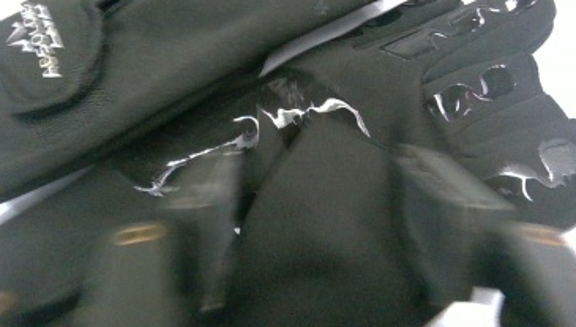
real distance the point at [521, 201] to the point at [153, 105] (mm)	103
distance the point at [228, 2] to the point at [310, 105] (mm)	38
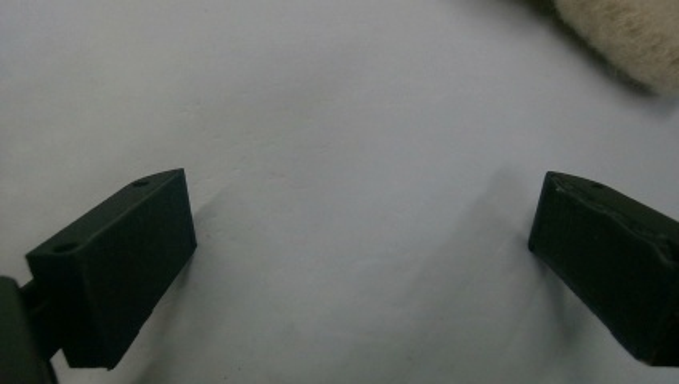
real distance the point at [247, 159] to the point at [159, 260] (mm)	44
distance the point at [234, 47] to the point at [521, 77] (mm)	105
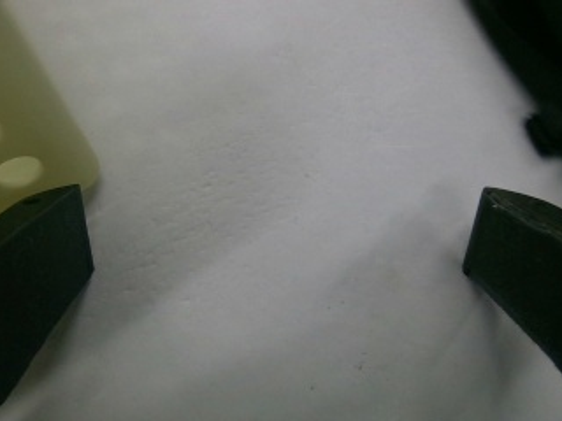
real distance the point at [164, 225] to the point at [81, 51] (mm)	68
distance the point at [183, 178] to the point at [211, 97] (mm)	29
